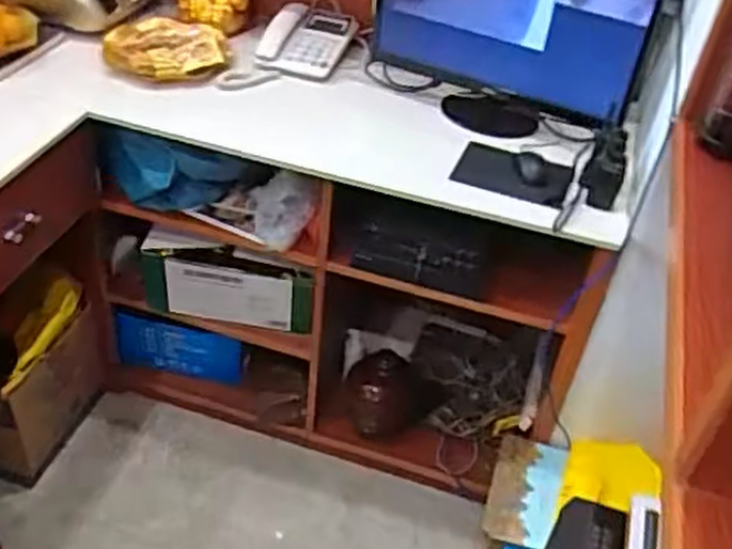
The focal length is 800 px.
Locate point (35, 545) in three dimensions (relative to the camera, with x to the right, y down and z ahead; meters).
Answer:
(-0.676, 0.554, 1.645)

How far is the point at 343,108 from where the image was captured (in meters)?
1.55

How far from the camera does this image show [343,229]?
1.46 metres

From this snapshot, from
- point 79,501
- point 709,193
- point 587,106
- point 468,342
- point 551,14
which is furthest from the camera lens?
point 468,342

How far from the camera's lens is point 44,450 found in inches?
70.12

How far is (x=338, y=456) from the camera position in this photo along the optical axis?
1.83 metres

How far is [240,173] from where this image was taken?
150.8 cm

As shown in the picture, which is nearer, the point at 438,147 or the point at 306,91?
the point at 438,147

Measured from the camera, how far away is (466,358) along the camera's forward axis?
1.99 m

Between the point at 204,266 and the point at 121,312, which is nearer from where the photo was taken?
the point at 204,266

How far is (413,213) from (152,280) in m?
0.62

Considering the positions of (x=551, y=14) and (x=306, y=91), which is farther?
(x=306, y=91)

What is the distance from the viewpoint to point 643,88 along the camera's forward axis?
5.000 feet

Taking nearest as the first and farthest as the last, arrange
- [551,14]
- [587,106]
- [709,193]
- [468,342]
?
[709,193]
[551,14]
[587,106]
[468,342]

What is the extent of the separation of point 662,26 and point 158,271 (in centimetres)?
107.9

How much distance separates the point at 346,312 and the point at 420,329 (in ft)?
1.00

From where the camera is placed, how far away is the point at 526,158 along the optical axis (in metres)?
1.44

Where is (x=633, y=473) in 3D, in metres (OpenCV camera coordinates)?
(0.492, 0.367, 1.485)

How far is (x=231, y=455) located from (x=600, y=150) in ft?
3.51

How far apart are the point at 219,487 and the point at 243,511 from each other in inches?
3.13

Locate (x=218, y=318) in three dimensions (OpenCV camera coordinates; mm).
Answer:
(-312, 94, 1697)

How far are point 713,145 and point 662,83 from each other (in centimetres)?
49.7

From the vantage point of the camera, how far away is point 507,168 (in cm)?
141.5
